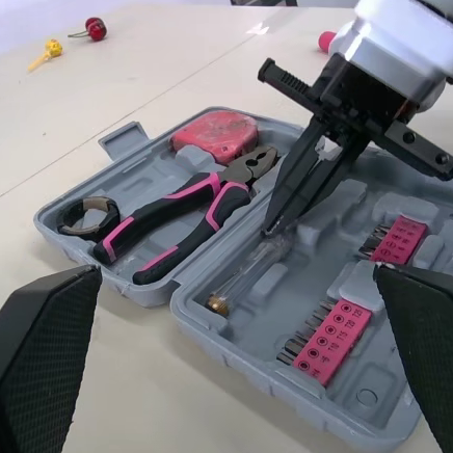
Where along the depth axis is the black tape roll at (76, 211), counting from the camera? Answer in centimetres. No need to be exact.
29 centimetres

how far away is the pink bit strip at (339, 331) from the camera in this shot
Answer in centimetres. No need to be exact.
19 centimetres

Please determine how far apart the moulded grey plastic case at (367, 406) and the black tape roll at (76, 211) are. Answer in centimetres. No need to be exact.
22 centimetres

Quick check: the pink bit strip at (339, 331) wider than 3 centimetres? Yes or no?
No

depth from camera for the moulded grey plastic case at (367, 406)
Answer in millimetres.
167 millimetres

